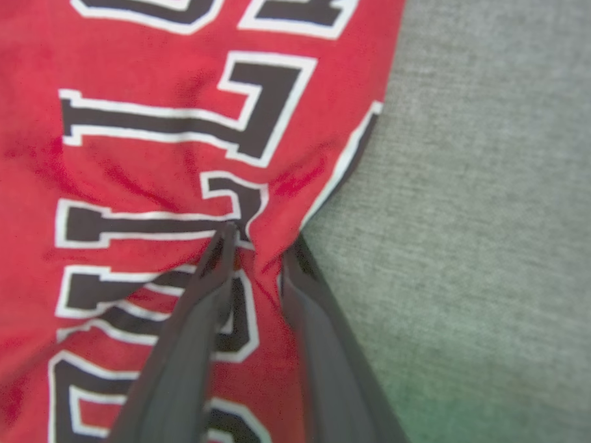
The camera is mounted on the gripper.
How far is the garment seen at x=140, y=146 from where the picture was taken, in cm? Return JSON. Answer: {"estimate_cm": 7.8}
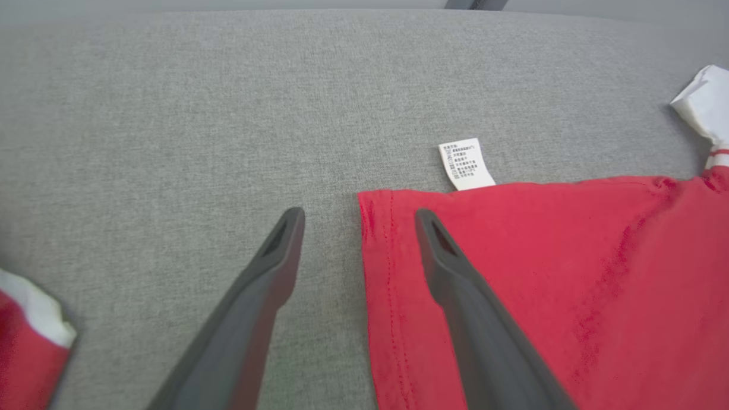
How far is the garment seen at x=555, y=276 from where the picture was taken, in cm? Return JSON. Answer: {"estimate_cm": 15.5}
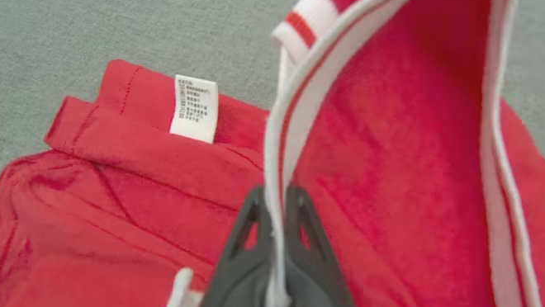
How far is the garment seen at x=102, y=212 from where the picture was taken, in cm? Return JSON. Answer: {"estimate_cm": 19.7}
